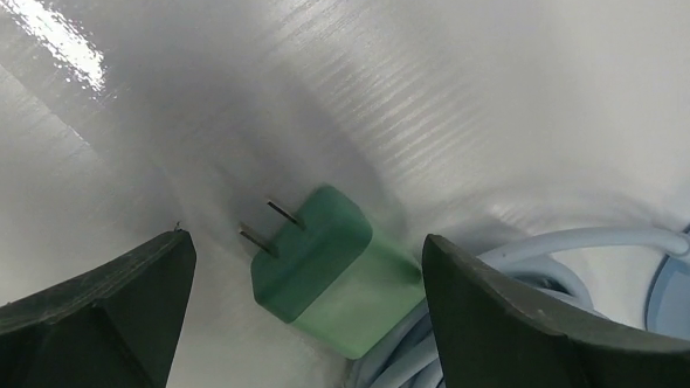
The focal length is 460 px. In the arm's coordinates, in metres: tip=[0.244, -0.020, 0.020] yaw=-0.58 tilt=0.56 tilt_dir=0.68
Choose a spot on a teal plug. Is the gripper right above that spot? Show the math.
Teal plug: at (330, 274)
Spot straight below the gripper: (306, 239)
Gap right in the picture ~ 0.005 m
Gap up in the picture ~ -0.005 m
Picture right, in the arm's axes = (cos(yaw), sin(yaw)) = (cos(-0.58), sin(-0.58)) = (0.836, -0.548)
Picture up, in the arm's axes = (-sin(yaw), cos(yaw)) = (0.548, 0.836)
Move = gap right * picture right + gap up * picture up = 0.005 * (0.836, -0.548) + (-0.005) * (0.548, 0.836) = (0.001, -0.007) m
Goal = tip + move = (0.244, -0.020) + (0.001, -0.007) = (0.245, -0.027) m
Distance to move = sqrt(0.001**2 + (-0.007)**2) = 0.007 m
Lined up (within 0.02 m)? 0.007 < 0.02, so yes
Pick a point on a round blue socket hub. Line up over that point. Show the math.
Round blue socket hub: at (668, 302)
Spot straight below the gripper: (306, 239)
Gap right in the picture ~ 0.159 m
Gap up in the picture ~ -0.046 m
Picture right, in the arm's axes = (cos(yaw), sin(yaw)) = (cos(-0.58), sin(-0.58)) = (0.836, -0.548)
Picture up, in the arm's axes = (-sin(yaw), cos(yaw)) = (0.548, 0.836)
Move = gap right * picture right + gap up * picture up = 0.159 * (0.836, -0.548) + (-0.046) * (0.548, 0.836) = (0.108, -0.126) m
Goal = tip + move = (0.244, -0.020) + (0.108, -0.126) = (0.352, -0.146) m
Distance to move = sqrt(0.108**2 + (-0.126)**2) = 0.166 m
Lined up before the move (within 0.02 m)? 0.166 >= 0.02, so no
